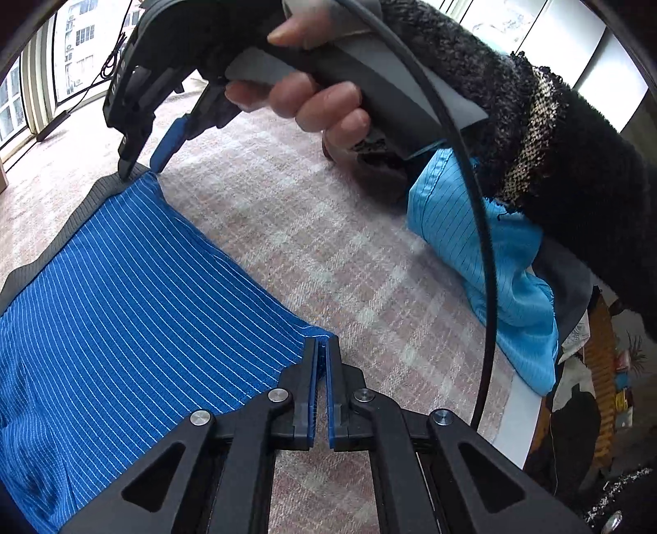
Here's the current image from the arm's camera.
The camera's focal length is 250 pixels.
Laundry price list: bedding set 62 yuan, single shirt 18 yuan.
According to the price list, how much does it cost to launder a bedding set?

Laundering a bedding set costs 62 yuan.

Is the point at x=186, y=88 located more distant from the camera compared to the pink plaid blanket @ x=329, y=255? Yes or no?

yes

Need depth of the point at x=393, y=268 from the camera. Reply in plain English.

Around 7.9 in.

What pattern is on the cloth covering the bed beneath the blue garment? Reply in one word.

Plaid

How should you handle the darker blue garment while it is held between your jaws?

Keep a firm grip on the fabric and move slowly so it doesn't get yanked or stretched.

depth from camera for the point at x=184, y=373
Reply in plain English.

About 4.3 in.

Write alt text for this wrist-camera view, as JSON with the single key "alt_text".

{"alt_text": "Two black grippers hold a blue garment above a bed, with a person's hand on the far gripper and another blue cloth to the right."}

